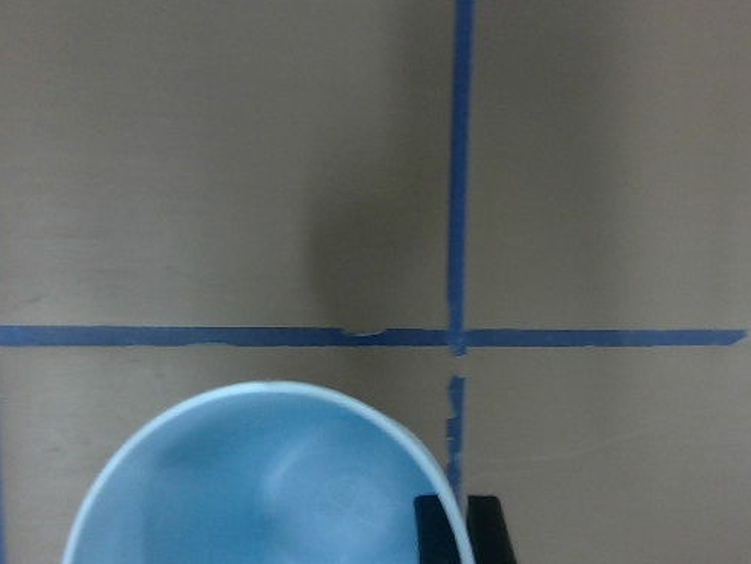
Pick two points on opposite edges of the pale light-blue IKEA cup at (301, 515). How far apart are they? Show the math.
True span ≈ 8.2 cm
Endpoints: (78, 515), (460, 515)
Span in the image = 460 − 78 = 382 px
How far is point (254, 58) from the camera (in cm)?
34.7
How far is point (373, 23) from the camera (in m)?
0.354
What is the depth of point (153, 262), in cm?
35.4
